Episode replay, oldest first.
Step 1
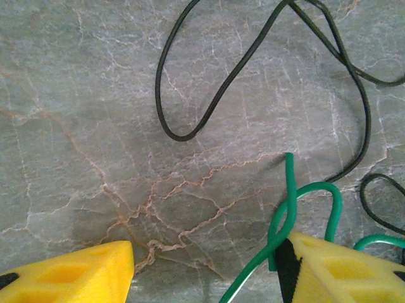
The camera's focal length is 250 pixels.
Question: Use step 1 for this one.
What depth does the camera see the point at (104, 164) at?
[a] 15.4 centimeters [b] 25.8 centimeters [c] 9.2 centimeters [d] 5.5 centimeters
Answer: c

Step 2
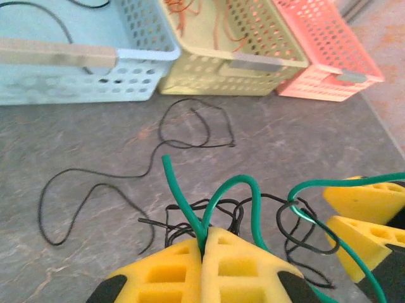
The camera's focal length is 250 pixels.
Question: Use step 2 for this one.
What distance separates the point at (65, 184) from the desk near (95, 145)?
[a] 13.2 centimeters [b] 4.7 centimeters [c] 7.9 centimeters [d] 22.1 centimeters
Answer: b

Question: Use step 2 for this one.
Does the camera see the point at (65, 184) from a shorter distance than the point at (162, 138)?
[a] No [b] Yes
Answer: b

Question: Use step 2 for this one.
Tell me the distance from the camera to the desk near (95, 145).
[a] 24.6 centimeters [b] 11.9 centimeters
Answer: a

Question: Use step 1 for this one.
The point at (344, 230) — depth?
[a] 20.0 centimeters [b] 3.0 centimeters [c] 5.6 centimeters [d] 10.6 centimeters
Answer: d

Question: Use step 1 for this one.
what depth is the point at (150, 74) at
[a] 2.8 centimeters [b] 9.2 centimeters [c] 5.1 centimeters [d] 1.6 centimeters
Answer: b

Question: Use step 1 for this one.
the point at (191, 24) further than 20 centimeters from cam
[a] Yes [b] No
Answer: b

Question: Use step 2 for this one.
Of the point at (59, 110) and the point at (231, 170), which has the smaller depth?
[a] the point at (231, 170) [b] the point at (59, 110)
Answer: b

